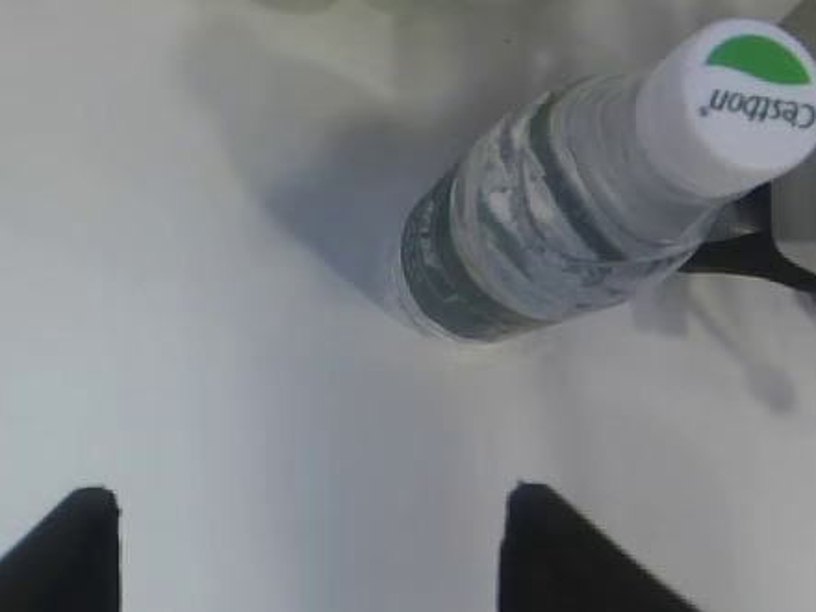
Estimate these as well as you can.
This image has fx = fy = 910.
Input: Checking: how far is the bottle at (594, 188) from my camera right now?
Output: About 8.2 inches from the camera.
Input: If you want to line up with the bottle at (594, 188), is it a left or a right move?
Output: The answer is right.
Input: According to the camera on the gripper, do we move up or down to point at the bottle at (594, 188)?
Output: In the picture, up.
